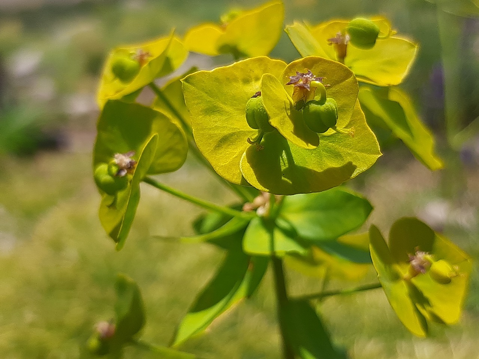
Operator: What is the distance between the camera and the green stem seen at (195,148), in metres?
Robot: I'd say 0.090 m.
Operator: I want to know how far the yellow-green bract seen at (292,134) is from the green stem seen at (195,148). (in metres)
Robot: roughly 0.035 m
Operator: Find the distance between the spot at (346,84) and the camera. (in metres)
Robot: It's about 0.060 m away.
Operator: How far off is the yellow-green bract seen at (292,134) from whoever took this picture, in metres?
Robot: It's 0.058 m away.
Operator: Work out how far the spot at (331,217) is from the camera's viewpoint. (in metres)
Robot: 0.075 m, roughly.
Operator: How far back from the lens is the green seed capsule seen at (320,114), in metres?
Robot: 0.058 m, roughly.
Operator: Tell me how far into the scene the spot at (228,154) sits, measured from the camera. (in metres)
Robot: 0.062 m.
